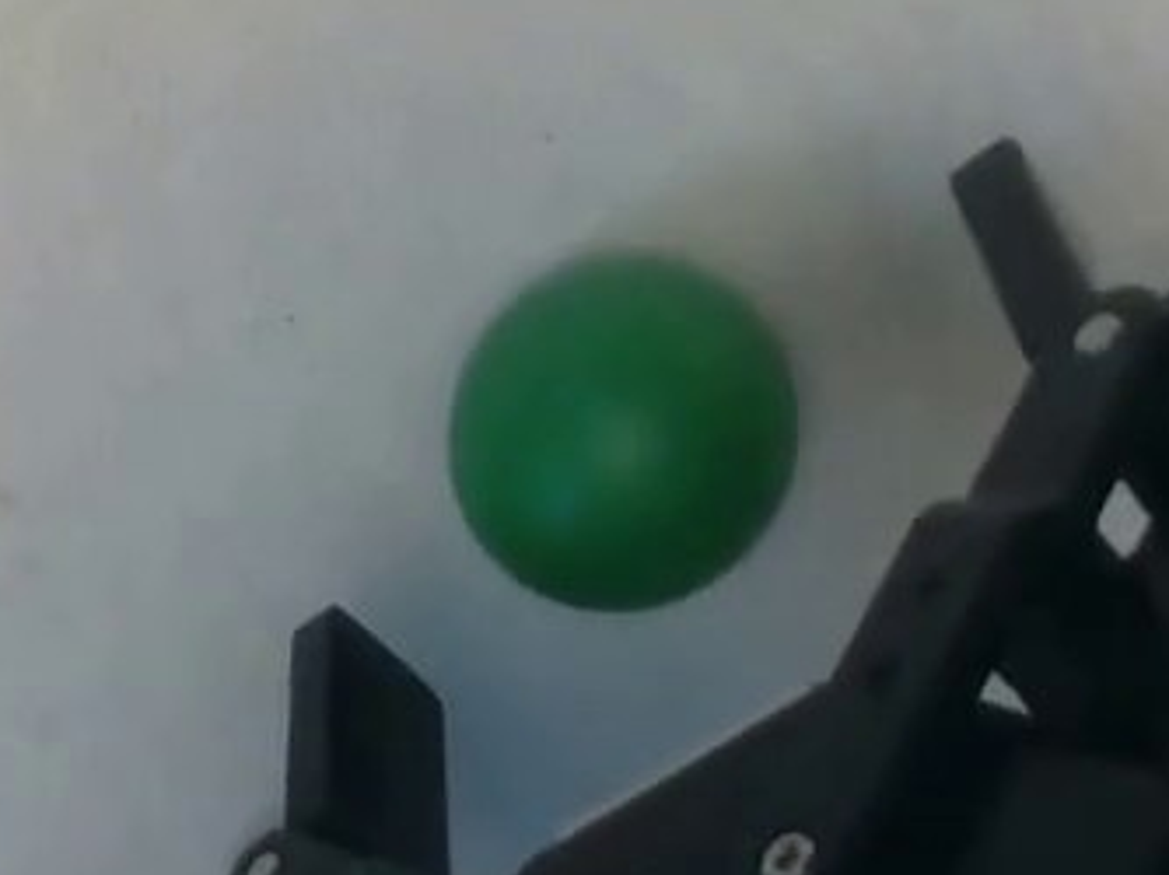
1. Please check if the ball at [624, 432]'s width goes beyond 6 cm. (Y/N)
N.
